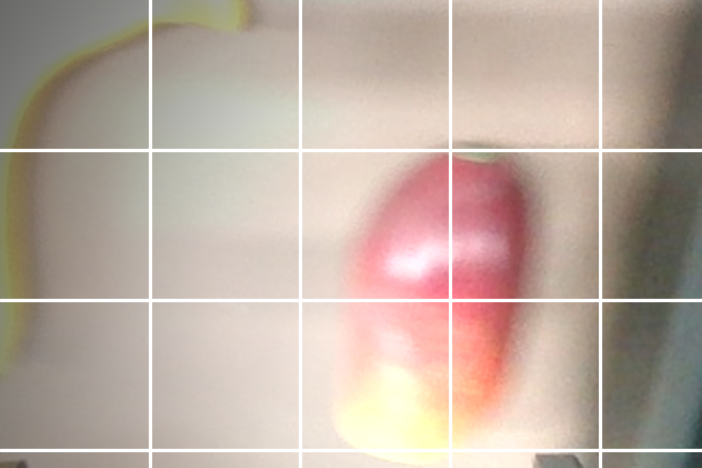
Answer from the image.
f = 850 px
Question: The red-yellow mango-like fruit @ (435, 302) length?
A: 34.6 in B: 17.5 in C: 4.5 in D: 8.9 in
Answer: C

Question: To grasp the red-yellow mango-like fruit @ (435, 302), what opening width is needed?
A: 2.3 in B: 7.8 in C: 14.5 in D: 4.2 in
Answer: A

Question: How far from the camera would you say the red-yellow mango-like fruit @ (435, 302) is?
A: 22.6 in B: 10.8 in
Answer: B

